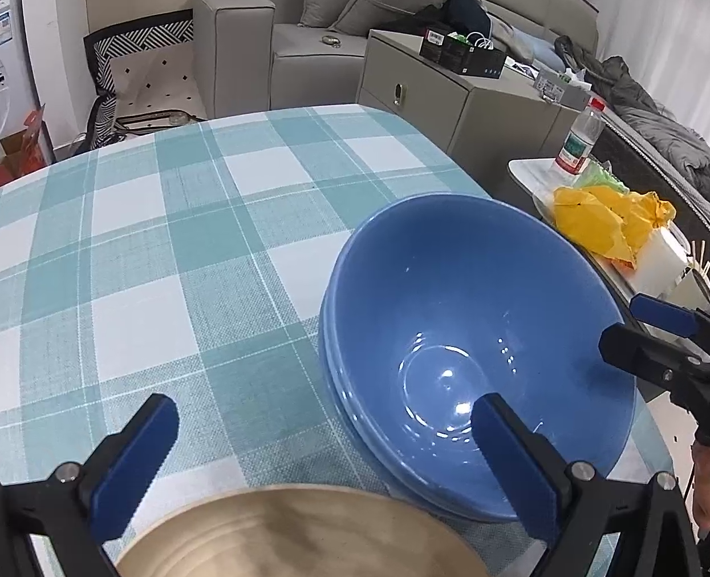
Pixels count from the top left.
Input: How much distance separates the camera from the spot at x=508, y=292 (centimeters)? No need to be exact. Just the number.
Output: 21
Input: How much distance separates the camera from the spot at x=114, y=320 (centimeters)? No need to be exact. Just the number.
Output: 21
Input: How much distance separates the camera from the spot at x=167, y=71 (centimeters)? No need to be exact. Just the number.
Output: 132
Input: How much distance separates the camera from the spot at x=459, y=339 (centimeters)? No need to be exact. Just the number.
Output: 23
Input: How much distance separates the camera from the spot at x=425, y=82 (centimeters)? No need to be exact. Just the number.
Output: 69
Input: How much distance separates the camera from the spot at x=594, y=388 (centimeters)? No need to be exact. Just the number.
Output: 16
